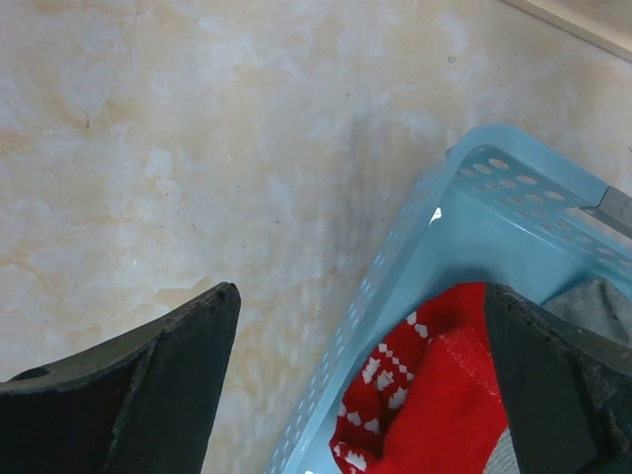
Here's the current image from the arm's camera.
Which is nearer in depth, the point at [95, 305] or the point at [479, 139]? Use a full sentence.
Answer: Weighing the point at [95, 305] against the point at [479, 139] for camera distance, the nearer is the point at [479, 139].
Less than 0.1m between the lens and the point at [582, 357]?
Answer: Yes.
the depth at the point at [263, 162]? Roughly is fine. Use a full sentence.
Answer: The point at [263, 162] sits 0.24m from the camera.
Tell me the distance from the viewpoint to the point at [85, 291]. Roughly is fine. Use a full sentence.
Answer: Along the camera's viewing axis, the point at [85, 291] is 0.24m out.
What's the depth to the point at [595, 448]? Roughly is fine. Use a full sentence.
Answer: In this image, the depth of the point at [595, 448] is roughly 0.07m.
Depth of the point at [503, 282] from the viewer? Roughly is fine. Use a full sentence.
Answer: The distance from the camera to the point at [503, 282] is 0.25m.
